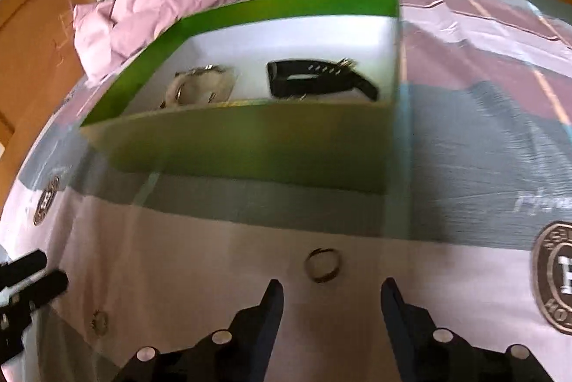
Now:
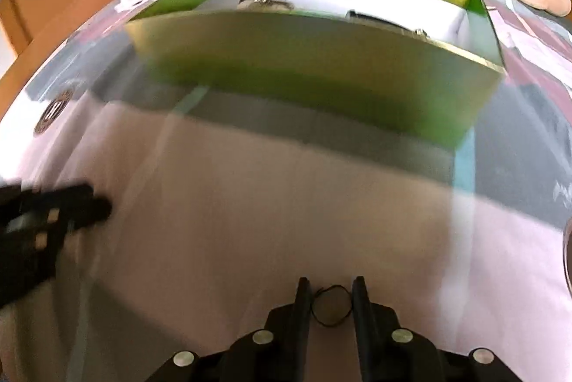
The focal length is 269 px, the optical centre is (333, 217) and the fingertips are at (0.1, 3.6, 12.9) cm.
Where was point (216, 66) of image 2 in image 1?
[161, 154]
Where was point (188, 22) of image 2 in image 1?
[123, 127]
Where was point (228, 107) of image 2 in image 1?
[176, 192]
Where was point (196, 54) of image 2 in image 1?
[139, 149]
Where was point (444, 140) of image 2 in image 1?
[369, 185]
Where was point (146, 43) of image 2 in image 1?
[98, 145]
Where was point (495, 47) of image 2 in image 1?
[394, 78]
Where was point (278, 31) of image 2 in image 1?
[201, 123]
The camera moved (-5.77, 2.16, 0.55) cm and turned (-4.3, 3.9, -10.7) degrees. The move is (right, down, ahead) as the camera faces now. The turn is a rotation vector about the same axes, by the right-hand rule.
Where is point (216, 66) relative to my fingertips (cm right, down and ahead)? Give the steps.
Same point in image 1: (161, 154)
Lens distortion: too large to triangulate
Depth ≈ 15.9 cm
Right of the camera ≈ -8.6 cm
Down from the camera ≈ -11.0 cm
From the fingertips = (right, down, depth) − fingertips = (-8.6, -11.0, 15.9) − (0.1, 3.6, 12.9) = (-8.7, -14.6, 3.0) cm
Between the fingers? no
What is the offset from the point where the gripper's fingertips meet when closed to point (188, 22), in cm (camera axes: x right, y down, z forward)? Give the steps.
Same point in image 1: (123, 127)
Lens distortion: too large to triangulate
Depth ≈ 12.3 cm
Right of the camera ≈ -9.6 cm
Down from the camera ≈ -12.9 cm
From the fingertips = (right, down, depth) − fingertips = (-9.6, -12.9, 12.3) − (0.1, 3.6, 12.9) = (-9.7, -16.5, -0.6) cm
Between the fingers? no
